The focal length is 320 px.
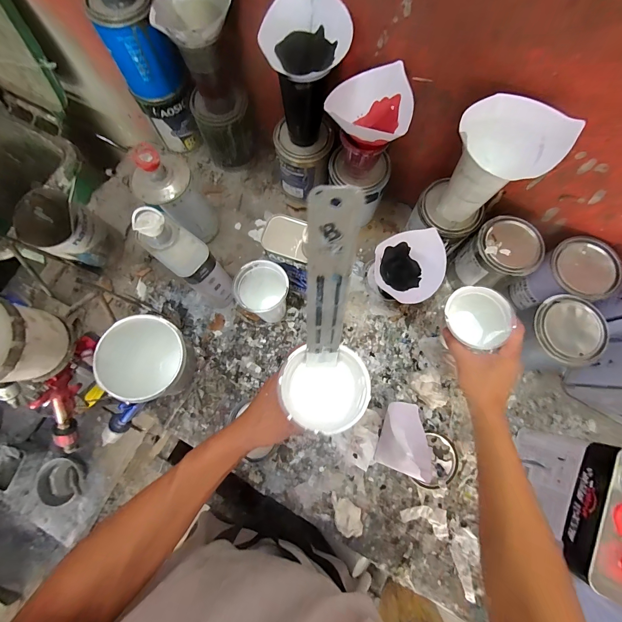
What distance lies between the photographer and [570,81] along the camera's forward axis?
1.153ft

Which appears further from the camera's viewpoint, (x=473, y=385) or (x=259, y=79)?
(x=259, y=79)

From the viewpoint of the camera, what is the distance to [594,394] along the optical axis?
0.578 meters

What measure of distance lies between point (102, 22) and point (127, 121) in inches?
28.16

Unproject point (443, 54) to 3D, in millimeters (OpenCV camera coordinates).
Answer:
(165, -317, 391)

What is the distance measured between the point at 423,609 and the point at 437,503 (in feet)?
2.417

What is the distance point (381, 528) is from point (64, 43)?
1.256 metres

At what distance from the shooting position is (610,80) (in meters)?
0.337

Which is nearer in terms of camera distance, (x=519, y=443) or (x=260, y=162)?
(x=519, y=443)

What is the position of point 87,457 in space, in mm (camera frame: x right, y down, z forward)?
(-881, 578, 1242)

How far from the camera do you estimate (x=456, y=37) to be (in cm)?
36.9

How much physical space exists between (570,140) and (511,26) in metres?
0.138

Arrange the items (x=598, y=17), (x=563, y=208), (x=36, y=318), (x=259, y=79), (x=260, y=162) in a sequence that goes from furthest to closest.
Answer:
(x=260, y=162)
(x=259, y=79)
(x=563, y=208)
(x=36, y=318)
(x=598, y=17)

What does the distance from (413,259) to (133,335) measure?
448mm

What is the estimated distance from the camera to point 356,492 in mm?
539

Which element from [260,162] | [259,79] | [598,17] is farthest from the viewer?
[260,162]

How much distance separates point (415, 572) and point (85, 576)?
0.475 metres

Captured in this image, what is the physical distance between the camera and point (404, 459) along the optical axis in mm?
457

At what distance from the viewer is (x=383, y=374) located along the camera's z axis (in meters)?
0.585

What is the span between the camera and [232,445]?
0.351 meters

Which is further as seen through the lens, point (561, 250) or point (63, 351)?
point (561, 250)

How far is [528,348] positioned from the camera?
58.3 centimetres

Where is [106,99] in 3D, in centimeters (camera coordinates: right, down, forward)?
(-62.7, -65.0, 97.0)
